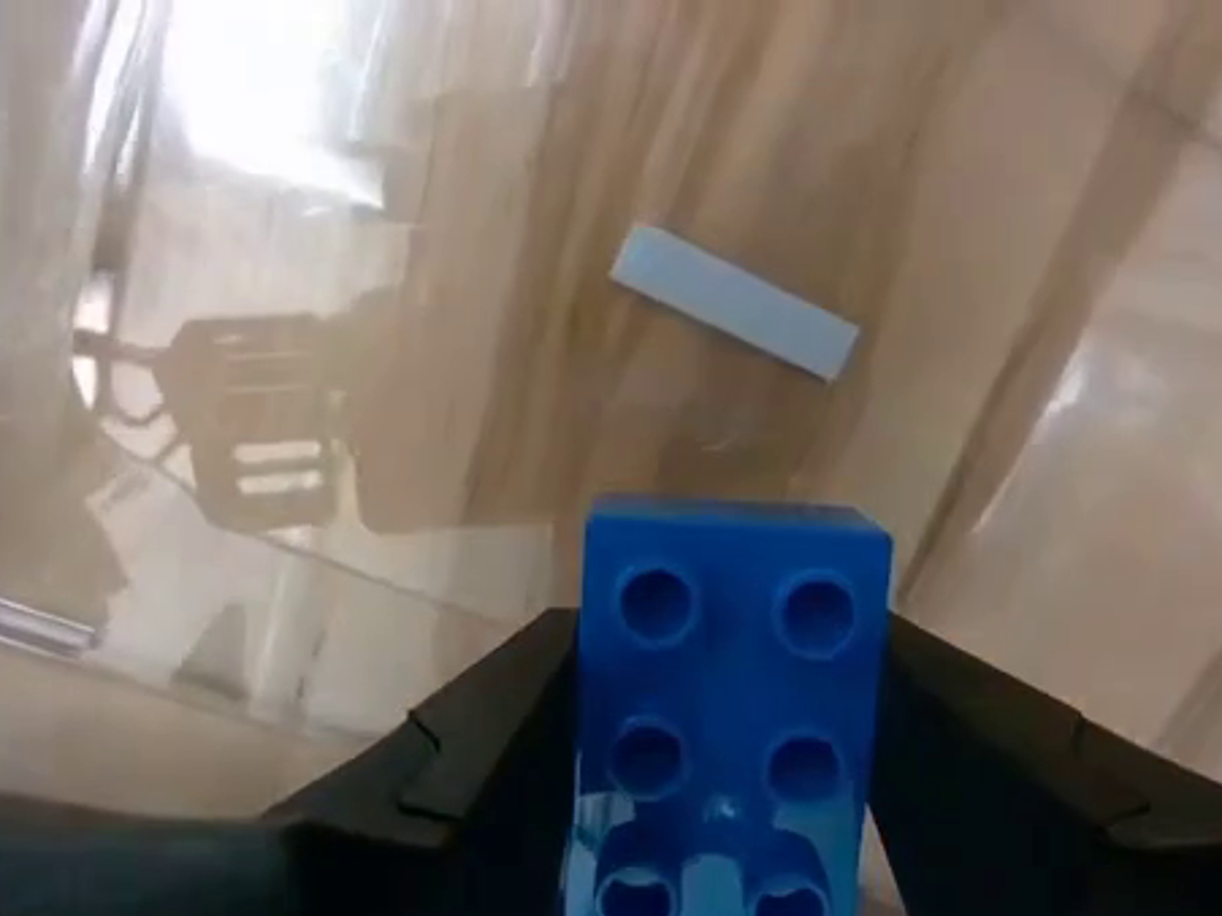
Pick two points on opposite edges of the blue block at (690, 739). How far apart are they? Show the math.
Real span ≈ 3.0 cm
Opposite edges: (578, 734), (871, 749)
Span in the image = sqrt((871 - 578)^2 + (749 - 734)^2) = 293 px
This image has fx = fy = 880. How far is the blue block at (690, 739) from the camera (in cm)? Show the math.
Depth = focal length * real span / span in the image = 880 * 3.0 / 293 = 9.0 cm
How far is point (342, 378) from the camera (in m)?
0.13
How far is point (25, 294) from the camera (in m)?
0.12
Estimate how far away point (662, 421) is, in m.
0.14
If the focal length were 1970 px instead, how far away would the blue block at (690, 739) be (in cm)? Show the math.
Depth = focal length * real span / span in the image = 1970 * 3.0 / 293 = 20.2 cm
